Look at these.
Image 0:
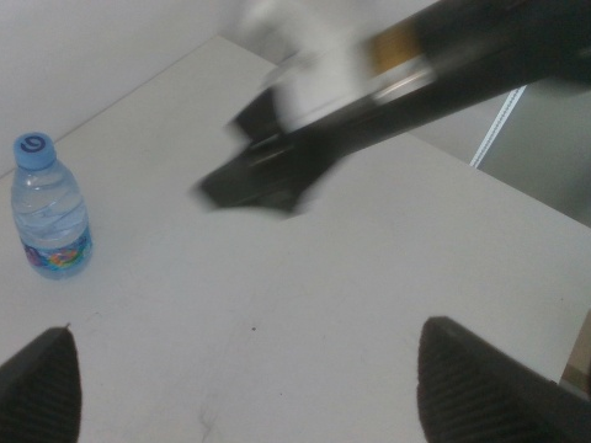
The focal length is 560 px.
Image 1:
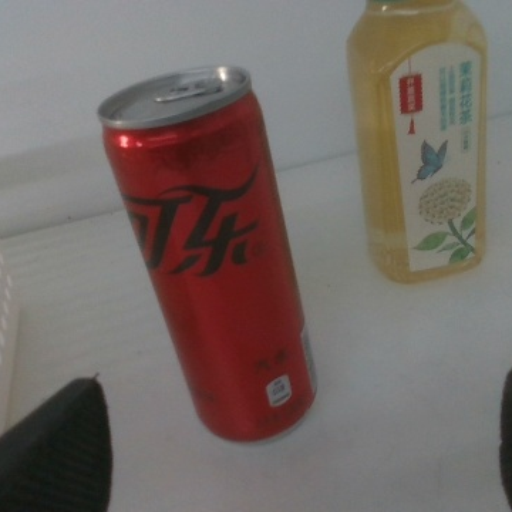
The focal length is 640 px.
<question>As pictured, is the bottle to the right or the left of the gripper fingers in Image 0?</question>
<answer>left</answer>
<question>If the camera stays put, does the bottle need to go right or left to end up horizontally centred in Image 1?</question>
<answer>left</answer>
